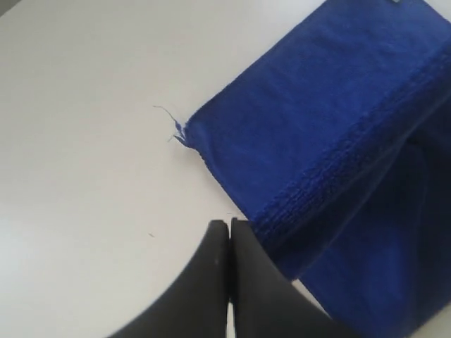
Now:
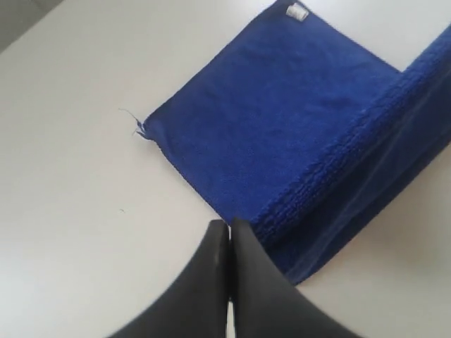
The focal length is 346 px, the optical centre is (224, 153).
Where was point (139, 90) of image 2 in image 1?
[178, 78]
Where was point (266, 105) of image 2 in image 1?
[344, 114]
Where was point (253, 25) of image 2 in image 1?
[329, 2]
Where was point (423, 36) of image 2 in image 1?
out of view
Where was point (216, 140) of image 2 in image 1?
[277, 156]
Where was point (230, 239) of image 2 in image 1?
on the gripper
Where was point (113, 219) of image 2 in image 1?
[143, 245]
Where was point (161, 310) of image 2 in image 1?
on the gripper
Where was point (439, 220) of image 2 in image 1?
out of view
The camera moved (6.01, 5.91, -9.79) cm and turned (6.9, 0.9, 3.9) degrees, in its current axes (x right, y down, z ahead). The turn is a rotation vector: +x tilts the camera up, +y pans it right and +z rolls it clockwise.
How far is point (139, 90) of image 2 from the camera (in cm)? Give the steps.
In image 1: (178, 78)
Lens distortion: small
Corrected for the turn = (178, 78) rotated by (-6.9, -0.9, -3.9) degrees = (170, 124)
Shift in y = 124 - 90 = 34 px
Pixels from centre = 124 - 153 = -29 px
Depth = (focal length · move down - pixels from centre · move ahead) / shift = (346 · 5.91 - (-29) · (-9.79)) / 34 = (2044.86 - 283.91) / 34 = 1760.95 / 34 = 51.8 cm
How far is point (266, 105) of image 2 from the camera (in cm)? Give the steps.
In image 1: (344, 114)
Lens distortion: small
Corrected for the turn = (344, 114) rotated by (-6.9, -0.9, -3.9) degrees = (336, 148)
Shift in x = 336 - 266 = 70 px
Pixels from centre = 336 - 224 = 112 px
Depth = (focal length · move right - pixels from centre · move ahead) / shift = (346 · 6.01 - 112 · (-9.79)) / 70 = (2079.46 - (-1096.48)) / 70 = 3175.94 / 70 = 45.4 cm
